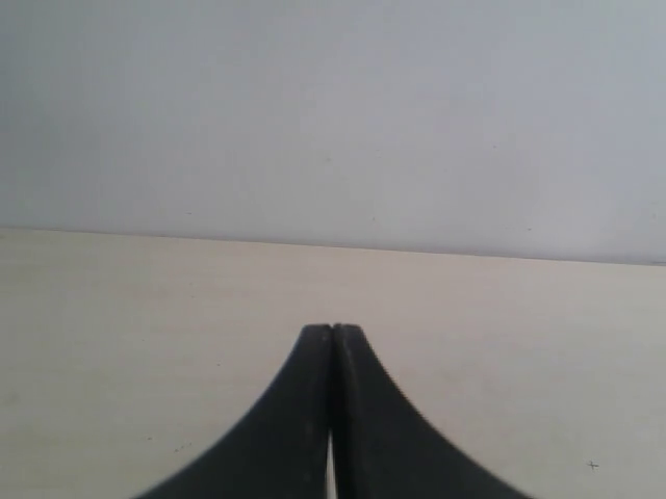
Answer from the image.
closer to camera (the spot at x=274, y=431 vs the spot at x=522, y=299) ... spot at x=274, y=431
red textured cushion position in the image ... No red textured cushion visible
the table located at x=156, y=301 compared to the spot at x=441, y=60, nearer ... table located at x=156, y=301
